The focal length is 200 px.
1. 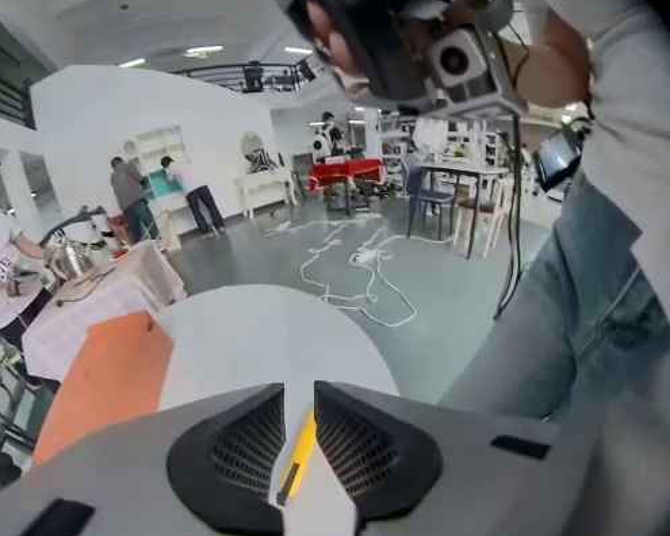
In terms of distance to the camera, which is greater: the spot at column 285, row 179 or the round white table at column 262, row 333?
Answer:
The spot at column 285, row 179
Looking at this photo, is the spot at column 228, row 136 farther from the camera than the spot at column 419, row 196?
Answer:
Yes
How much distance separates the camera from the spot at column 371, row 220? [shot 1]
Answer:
2.61 meters
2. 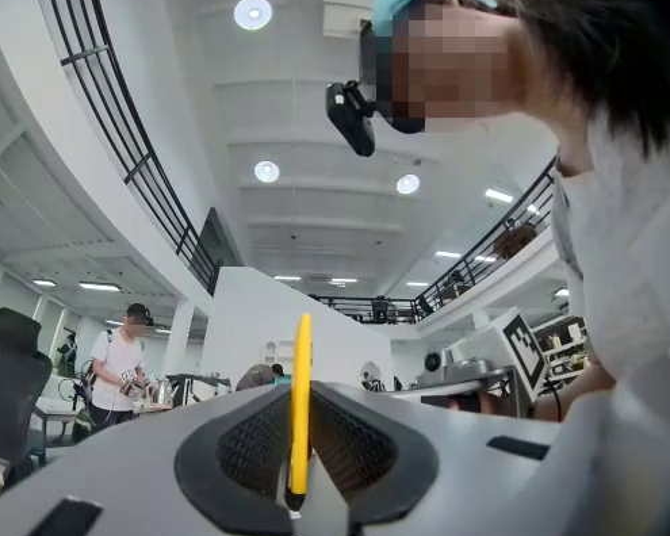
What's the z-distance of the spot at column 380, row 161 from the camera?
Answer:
4.81 meters
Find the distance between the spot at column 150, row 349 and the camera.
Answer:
4.26 meters
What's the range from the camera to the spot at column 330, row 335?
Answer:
3.93 meters
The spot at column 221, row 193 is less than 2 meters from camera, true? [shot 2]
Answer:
No
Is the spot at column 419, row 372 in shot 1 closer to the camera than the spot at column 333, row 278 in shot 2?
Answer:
Yes
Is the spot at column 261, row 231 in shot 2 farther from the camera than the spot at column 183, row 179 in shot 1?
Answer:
Yes
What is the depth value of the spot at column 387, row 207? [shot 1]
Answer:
3.06 meters
